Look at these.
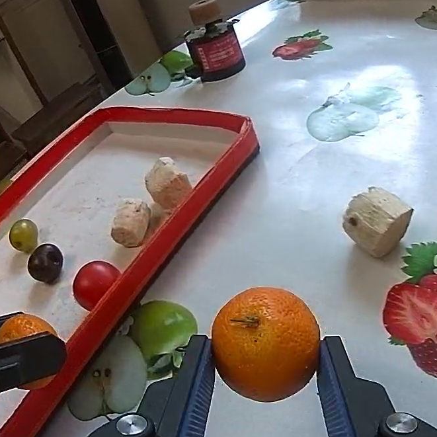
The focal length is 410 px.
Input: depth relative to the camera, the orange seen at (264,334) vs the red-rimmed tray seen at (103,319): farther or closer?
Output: closer
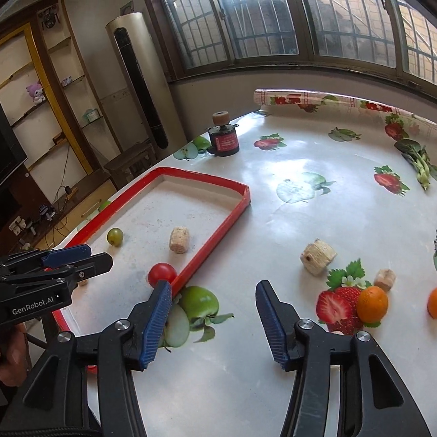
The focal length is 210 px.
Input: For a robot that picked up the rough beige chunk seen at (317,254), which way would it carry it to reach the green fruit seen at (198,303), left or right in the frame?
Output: left
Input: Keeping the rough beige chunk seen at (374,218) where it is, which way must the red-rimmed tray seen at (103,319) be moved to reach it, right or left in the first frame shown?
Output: right
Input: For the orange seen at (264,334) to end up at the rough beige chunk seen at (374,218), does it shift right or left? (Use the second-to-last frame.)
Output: right
